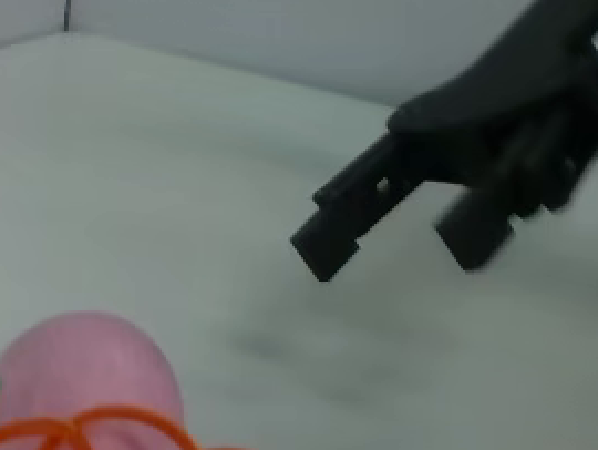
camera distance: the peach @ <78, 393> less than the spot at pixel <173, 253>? Yes
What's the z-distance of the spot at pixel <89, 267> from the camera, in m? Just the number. 0.533
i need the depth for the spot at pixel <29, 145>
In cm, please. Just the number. 66.4
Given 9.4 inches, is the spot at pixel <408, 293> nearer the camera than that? No
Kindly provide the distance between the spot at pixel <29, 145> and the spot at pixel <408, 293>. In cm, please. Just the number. 21.4
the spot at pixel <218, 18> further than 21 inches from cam Yes
